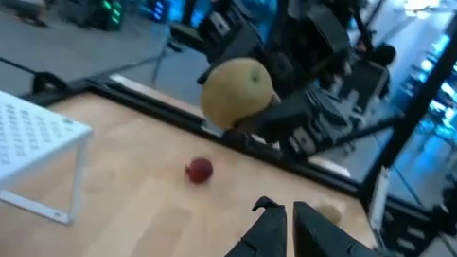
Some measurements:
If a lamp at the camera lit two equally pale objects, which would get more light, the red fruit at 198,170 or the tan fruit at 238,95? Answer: the tan fruit
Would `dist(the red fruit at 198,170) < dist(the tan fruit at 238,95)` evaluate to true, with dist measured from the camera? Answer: no
